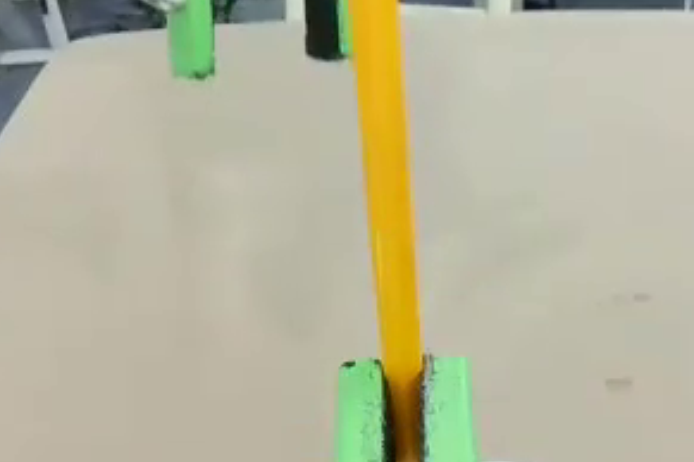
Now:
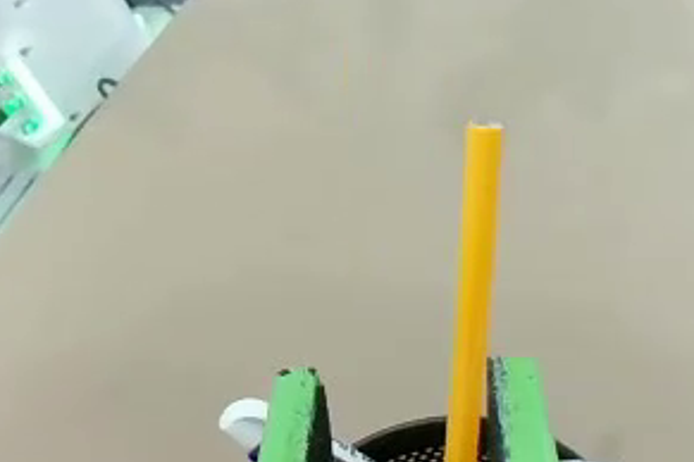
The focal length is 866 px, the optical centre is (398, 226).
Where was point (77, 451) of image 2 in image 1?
out of view
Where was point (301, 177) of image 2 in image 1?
[134, 363]
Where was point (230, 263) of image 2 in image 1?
[86, 452]
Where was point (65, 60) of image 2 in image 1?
out of view
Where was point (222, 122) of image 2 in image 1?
[41, 312]
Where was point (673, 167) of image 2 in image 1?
[474, 323]
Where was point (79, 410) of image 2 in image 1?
out of view
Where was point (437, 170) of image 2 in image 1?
[263, 346]
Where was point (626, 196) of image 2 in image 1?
[438, 353]
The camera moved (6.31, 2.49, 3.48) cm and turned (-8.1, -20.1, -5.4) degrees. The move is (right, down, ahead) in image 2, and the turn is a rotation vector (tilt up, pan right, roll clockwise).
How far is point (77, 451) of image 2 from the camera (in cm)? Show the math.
Same point in image 1: out of view, so can't triangulate
Estimated depth ≈ 33.0 cm
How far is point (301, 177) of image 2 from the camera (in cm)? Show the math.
Same point in image 1: (134, 363)
Lens distortion: too large to triangulate
Estimated depth ≈ 41.0 cm
